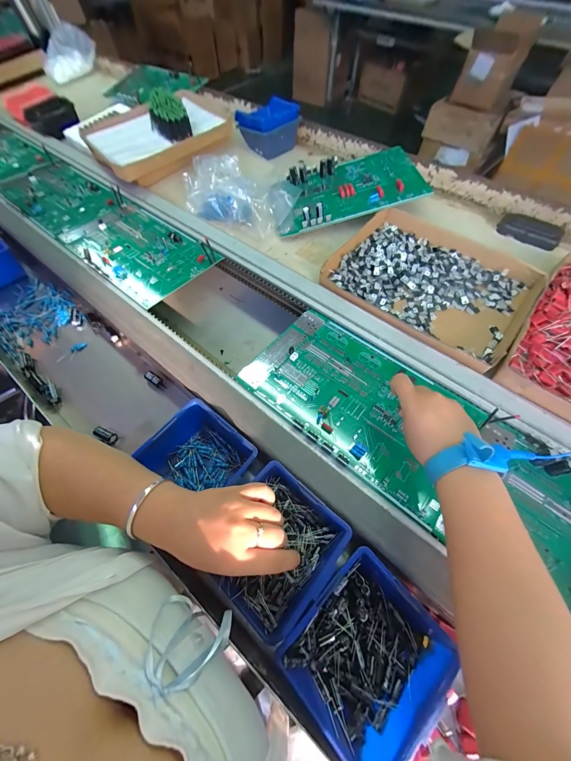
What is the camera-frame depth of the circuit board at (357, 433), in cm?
38.4
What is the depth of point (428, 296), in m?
0.456
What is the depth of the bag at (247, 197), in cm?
56.4
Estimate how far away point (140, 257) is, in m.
0.532
